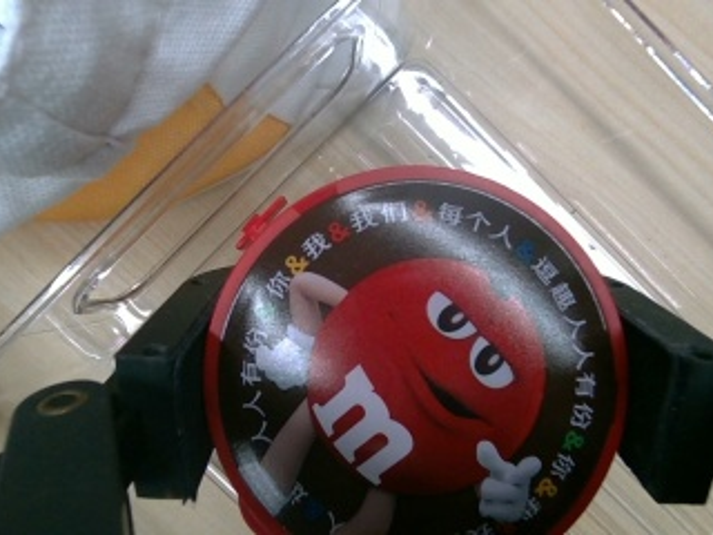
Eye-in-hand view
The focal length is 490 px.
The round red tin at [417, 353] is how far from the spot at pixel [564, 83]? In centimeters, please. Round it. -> 15 centimeters
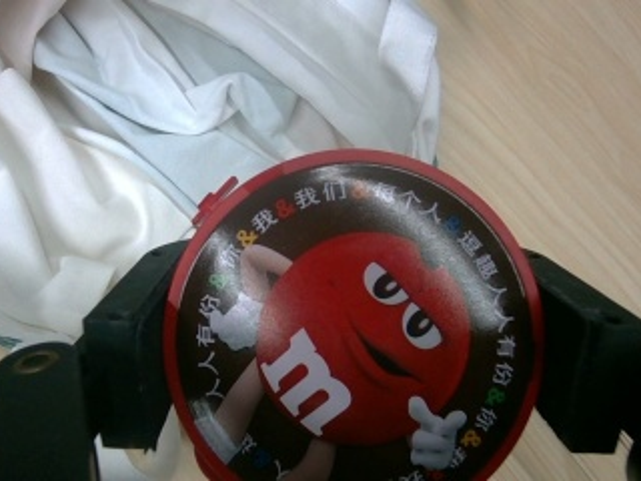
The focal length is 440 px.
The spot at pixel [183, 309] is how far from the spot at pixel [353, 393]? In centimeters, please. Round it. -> 3 centimeters
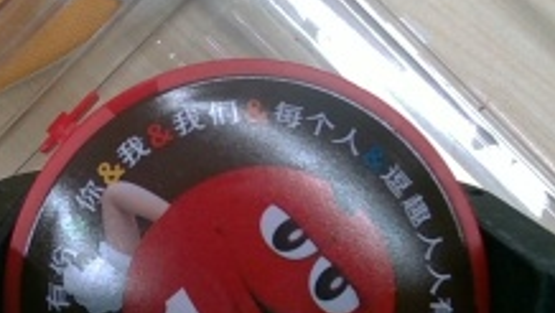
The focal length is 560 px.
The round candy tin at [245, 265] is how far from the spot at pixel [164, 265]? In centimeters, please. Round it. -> 1 centimeter
